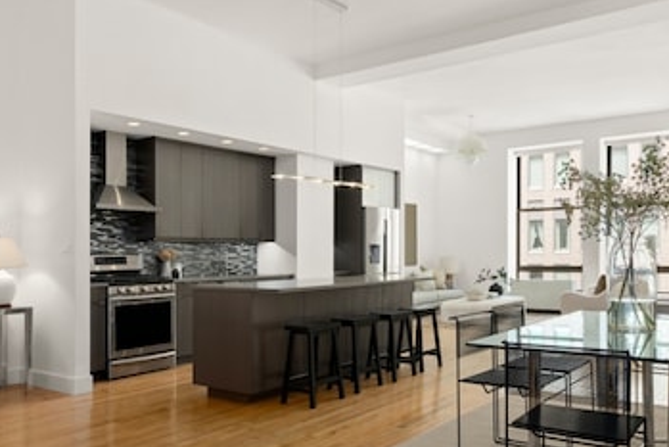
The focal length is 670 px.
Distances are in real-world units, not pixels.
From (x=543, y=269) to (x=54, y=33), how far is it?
9.59m

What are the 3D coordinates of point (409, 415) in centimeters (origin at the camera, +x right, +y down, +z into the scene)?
(53, 137, 472)

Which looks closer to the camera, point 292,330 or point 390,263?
point 292,330

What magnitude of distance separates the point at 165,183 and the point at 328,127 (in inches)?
90.5

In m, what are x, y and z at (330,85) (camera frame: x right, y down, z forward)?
(-0.05, -1.70, 8.31)

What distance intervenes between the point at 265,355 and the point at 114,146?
9.36ft

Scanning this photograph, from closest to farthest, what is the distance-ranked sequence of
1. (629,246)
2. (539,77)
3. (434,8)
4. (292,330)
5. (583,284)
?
(629,246)
(292,330)
(434,8)
(539,77)
(583,284)

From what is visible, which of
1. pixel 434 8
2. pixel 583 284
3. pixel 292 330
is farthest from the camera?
pixel 583 284

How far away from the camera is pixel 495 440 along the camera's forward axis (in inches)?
157

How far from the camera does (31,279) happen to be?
5.86m

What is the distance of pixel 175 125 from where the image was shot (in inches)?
253

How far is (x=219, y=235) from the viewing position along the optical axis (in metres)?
7.60

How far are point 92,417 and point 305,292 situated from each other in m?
1.91

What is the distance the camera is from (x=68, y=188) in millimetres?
5569

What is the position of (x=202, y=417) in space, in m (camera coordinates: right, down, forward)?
(-0.94, 1.38, 4.69)

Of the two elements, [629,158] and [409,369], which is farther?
[629,158]

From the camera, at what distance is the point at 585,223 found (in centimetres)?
356

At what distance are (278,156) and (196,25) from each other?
79.7 inches

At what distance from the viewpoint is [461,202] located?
13178mm

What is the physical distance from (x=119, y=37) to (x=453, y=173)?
28.0 ft

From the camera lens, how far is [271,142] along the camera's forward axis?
24.6 ft

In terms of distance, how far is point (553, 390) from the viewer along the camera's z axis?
17.8ft

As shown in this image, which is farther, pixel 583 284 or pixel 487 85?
pixel 583 284
